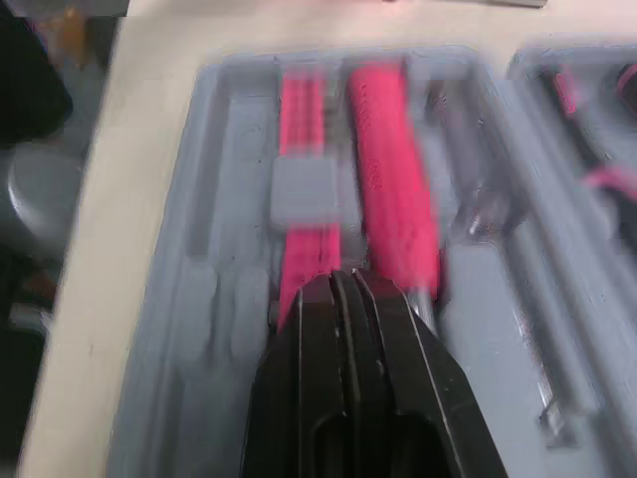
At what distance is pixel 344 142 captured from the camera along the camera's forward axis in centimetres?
14.3

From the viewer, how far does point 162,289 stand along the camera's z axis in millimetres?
107

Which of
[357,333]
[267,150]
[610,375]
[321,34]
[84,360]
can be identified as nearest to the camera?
[357,333]

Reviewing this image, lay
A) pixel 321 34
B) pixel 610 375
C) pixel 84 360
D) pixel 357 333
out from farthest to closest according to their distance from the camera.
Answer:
pixel 321 34 → pixel 84 360 → pixel 610 375 → pixel 357 333

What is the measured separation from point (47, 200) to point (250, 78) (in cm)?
21.5

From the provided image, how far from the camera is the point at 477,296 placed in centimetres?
10.6

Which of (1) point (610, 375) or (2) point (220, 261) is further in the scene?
(2) point (220, 261)

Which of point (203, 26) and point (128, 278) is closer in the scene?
point (128, 278)

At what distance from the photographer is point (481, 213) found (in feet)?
0.41

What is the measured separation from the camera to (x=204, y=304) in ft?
0.36

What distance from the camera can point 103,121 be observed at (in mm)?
170

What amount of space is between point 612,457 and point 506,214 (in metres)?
0.07

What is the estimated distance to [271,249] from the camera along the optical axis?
0.398 ft

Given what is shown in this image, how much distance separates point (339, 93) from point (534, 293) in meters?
0.10

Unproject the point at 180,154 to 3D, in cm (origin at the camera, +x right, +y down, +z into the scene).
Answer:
(-4.7, -3.1, 13.6)

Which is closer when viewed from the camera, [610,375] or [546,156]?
[610,375]

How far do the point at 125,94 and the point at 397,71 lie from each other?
124 mm

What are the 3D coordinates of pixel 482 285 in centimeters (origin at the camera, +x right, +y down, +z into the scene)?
(4.7, 1.2, 10.8)

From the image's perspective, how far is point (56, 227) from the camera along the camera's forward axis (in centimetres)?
28.9

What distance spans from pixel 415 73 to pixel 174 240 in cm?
11.6

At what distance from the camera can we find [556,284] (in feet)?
0.34

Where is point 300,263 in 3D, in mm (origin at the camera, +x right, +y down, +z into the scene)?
(-4, 6, 108)
